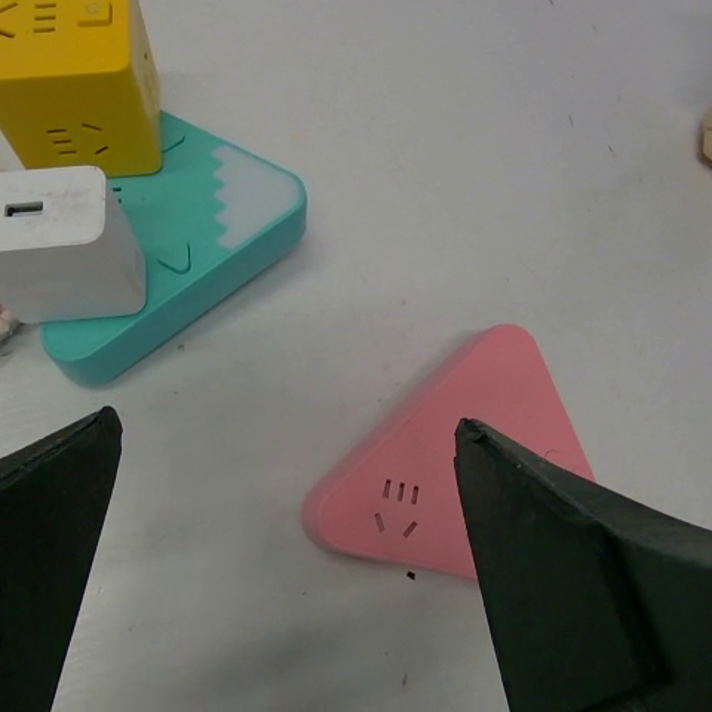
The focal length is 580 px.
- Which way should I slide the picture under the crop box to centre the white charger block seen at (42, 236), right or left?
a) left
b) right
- b
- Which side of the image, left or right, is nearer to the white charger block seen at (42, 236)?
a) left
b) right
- a
